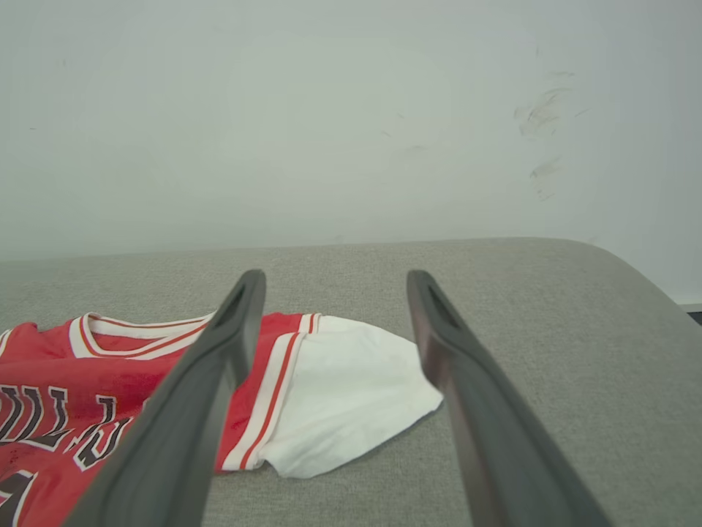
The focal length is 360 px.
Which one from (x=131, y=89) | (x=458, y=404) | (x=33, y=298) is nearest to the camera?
(x=458, y=404)

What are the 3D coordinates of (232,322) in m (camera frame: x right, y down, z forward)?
(-0.028, 0.014, 0.084)

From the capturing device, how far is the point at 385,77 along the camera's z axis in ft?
1.733

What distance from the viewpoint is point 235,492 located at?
20.6 cm

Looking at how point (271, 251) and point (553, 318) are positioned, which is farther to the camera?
point (271, 251)

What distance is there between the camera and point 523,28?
0.496 metres

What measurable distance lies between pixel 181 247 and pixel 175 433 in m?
0.688

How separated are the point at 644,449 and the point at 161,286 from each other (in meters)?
0.443

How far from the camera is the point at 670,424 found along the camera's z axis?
0.779ft

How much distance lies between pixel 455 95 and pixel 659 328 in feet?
1.313

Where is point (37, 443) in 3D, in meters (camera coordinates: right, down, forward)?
(-0.209, 0.121, 0.220)

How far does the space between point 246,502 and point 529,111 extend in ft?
2.001

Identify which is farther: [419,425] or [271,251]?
[271,251]

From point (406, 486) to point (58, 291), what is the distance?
0.434 m

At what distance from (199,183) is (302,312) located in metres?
0.400

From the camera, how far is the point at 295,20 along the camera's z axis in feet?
1.608

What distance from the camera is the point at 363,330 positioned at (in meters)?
0.287

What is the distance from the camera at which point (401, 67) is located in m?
0.521

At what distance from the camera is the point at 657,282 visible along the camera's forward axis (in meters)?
0.709

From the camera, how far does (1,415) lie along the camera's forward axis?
236mm

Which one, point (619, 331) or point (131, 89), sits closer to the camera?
point (619, 331)

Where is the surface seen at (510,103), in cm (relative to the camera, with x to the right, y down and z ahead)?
(24.3, -24.4, 54.7)

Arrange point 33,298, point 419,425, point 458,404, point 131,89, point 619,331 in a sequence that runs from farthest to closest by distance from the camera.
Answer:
point 131,89
point 33,298
point 619,331
point 419,425
point 458,404
